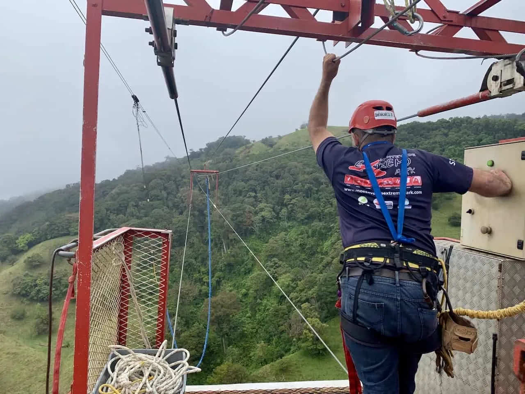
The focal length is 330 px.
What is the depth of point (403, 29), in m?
1.38
